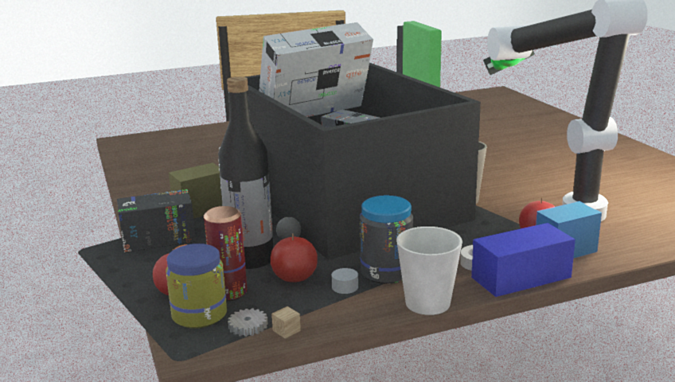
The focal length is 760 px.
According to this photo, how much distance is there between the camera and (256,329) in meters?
1.034

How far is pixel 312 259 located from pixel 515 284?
304 mm

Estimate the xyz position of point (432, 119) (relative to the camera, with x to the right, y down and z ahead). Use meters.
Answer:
(0.157, -0.117, 1.244)

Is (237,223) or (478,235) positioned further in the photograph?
(478,235)

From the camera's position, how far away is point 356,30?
1.413m

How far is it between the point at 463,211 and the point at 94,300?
153.8 centimetres

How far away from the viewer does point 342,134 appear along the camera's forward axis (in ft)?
3.839

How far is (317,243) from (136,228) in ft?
1.000

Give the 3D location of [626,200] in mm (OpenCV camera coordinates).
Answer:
(545, 19, 1427)

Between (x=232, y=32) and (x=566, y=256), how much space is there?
158.4cm

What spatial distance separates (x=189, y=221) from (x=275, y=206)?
0.577 feet

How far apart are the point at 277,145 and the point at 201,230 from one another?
206 millimetres

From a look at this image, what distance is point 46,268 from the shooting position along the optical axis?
2.671 metres

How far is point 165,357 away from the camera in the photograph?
990 millimetres

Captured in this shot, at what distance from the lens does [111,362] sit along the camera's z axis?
213.1 centimetres

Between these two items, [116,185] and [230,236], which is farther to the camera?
[116,185]

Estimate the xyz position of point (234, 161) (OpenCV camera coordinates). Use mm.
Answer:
(-156, -44, 1144)

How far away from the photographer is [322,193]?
1.200 meters

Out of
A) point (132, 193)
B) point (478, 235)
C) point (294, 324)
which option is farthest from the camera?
point (132, 193)

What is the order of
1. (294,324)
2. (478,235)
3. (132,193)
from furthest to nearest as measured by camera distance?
(132,193) > (478,235) > (294,324)

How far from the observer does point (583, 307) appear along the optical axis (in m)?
2.337

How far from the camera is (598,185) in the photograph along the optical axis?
1.329m

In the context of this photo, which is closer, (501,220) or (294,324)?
(294,324)
